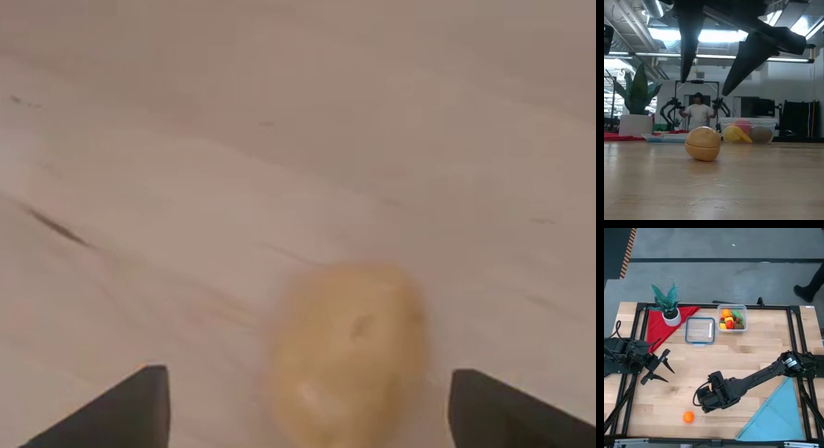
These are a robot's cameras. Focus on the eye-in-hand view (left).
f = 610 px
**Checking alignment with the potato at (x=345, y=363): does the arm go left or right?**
right

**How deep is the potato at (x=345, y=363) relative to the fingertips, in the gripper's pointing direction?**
1.9 in

